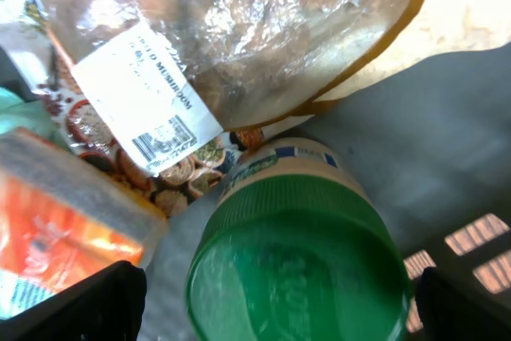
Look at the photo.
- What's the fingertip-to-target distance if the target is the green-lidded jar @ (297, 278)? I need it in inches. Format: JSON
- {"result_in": 0.7}
